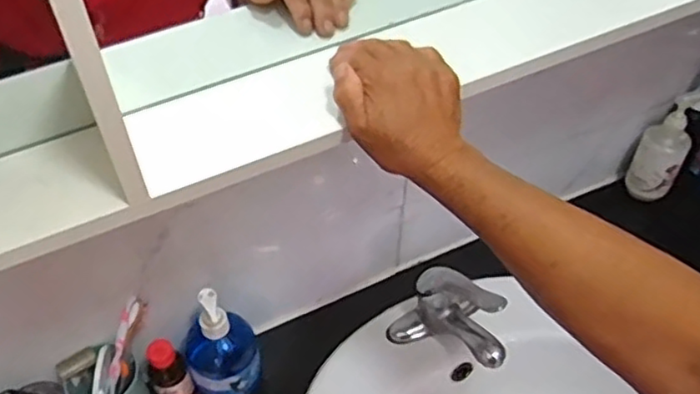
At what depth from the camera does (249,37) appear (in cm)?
59.1

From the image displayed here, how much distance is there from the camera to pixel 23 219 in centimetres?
44.4

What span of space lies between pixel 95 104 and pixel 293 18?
0.25 meters

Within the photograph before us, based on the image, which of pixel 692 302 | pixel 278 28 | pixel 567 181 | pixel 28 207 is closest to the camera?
pixel 692 302

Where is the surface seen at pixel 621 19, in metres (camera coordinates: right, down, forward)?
(0.240, -0.157, 0.612)

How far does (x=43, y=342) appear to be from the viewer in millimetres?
664

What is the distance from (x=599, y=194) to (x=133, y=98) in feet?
2.40

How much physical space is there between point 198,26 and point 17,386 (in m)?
0.42

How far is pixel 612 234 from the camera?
0.43 metres

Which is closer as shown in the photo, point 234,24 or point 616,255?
point 616,255

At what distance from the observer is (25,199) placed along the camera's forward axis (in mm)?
454

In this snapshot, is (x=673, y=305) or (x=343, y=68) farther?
(x=343, y=68)

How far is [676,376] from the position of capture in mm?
386

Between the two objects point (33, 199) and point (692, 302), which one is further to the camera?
point (33, 199)

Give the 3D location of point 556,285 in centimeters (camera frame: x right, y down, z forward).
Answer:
(13.2, 5.8, 42.6)

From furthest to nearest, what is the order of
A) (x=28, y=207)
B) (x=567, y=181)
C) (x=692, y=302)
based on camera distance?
(x=567, y=181), (x=28, y=207), (x=692, y=302)

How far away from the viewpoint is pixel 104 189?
1.491 ft

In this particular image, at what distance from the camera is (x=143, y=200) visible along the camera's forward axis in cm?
44.8

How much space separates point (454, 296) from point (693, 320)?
38.2 cm

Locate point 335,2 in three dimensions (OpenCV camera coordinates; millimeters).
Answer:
(-14, -173, 590)

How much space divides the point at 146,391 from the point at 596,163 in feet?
2.31

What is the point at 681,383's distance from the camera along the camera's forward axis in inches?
15.15

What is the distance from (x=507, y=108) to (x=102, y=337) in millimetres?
605
